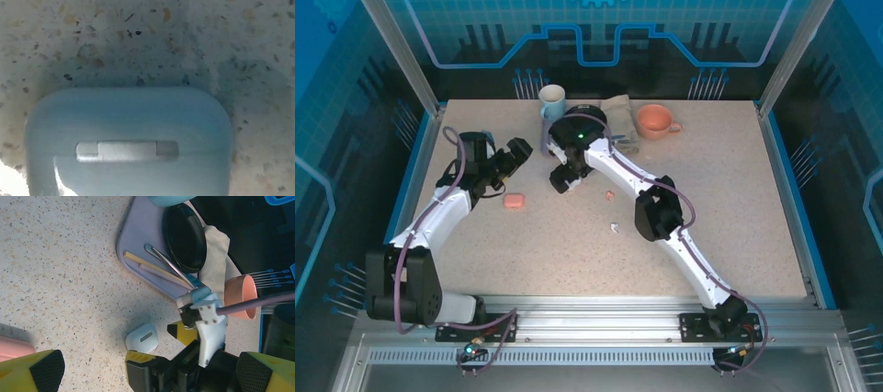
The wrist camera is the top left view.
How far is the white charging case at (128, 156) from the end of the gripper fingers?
0.8 cm
